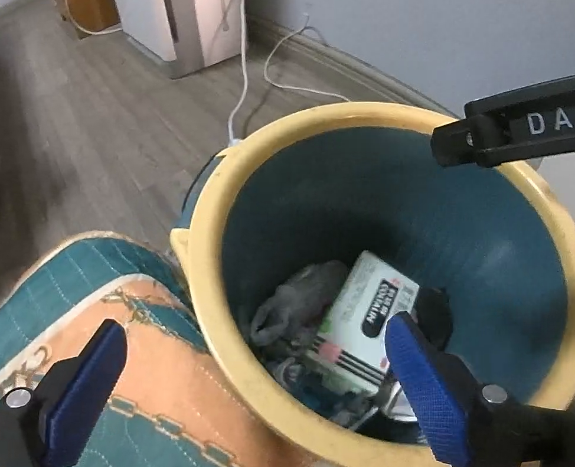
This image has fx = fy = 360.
**Question:** In the actual world, the surface at x=364, y=29 is how far from the surface at x=299, y=93? (in centimetres)
**Answer:** 20.3

**Question:** Find the depth of the surface at x=27, y=154. (in centimetres)
**Answer:** 66.4

**Question:** How far do you reckon the surface at x=27, y=154 is from the surface at x=210, y=139? (in centimetres)
**Answer:** 44.8

